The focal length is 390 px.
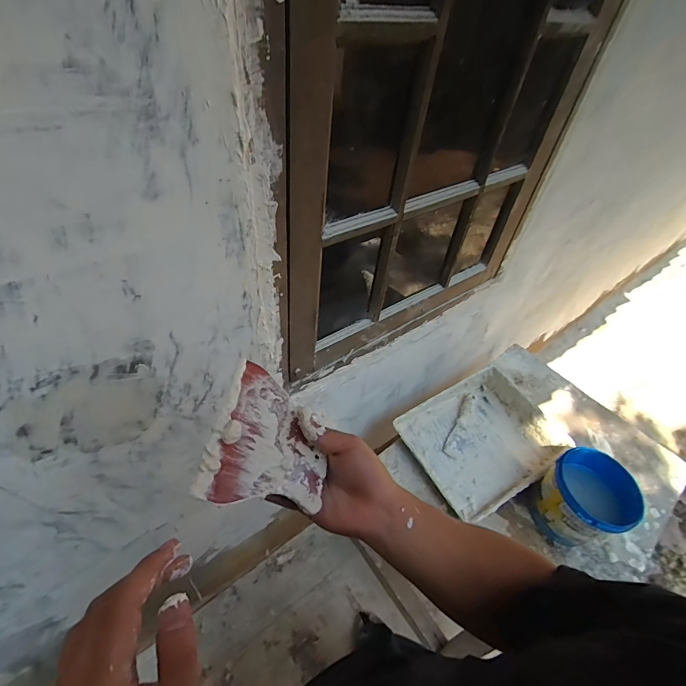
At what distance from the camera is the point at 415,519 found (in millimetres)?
332

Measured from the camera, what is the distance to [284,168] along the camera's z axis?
0.42 meters

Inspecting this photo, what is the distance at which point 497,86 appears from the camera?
588mm

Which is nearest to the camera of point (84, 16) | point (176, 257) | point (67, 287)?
point (84, 16)

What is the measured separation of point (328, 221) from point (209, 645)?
1210 millimetres

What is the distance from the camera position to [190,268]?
417mm

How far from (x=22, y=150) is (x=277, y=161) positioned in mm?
214

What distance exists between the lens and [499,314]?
1167 mm

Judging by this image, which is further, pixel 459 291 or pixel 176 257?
pixel 459 291

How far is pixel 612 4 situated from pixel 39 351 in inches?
37.33

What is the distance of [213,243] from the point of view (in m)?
0.42

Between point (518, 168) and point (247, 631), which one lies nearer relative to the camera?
point (518, 168)

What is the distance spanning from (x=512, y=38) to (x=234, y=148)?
18.06 inches

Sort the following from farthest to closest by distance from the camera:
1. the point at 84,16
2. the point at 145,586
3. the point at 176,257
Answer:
1. the point at 176,257
2. the point at 84,16
3. the point at 145,586

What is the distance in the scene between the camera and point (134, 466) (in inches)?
22.04

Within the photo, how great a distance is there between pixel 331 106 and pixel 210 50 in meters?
0.14

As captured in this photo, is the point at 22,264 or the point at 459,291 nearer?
the point at 22,264

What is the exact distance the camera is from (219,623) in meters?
1.12

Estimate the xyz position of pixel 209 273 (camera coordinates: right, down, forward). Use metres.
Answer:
(-0.150, -0.078, 0.437)

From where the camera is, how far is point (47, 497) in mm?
496

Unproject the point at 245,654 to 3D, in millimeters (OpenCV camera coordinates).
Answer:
(-265, 848, 1057)

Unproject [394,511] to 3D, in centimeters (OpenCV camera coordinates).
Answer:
(4.3, 14.1, 32.6)

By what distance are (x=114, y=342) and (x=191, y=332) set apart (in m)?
0.09
